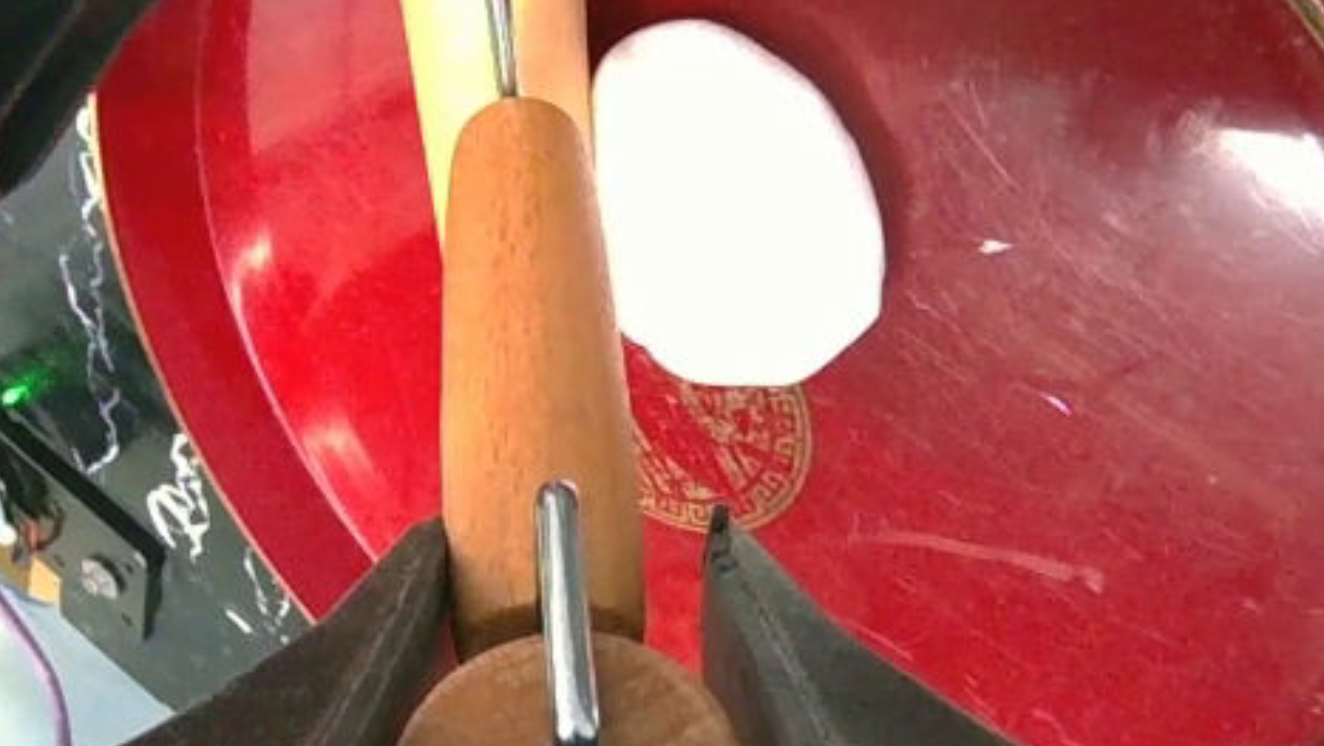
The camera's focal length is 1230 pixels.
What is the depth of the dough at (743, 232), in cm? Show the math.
True span ~ 6.6 cm
Opposite edges: (709, 24), (768, 383)
Span in the image = sqrt((768 - 709)**2 + (383 - 24)**2) = 364 px
Depth = focal length * true span / span in the image = 1230 * 6.6 / 364 = 22.3 cm
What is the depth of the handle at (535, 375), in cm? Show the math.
True span ~ 2.2 cm
Opposite edges: (444, 380), (623, 371)
Span in the image = sqrt((623 - 444)**2 + (380 - 371)**2) = 179 px
Depth = focal length * true span / span in the image = 1230 * 2.2 / 179 = 15.1 cm
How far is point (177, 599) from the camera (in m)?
0.48
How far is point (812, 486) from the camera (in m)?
0.26
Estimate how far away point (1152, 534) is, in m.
0.22
